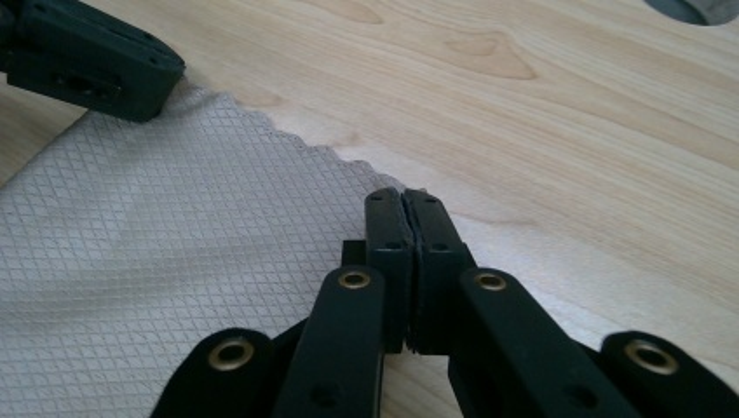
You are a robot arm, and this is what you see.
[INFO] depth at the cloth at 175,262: 11.3 centimetres
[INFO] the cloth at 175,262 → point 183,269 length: 0.4 centimetres
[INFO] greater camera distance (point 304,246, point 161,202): Point 161,202
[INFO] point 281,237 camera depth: 10.1 centimetres
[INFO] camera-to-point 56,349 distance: 10.3 centimetres
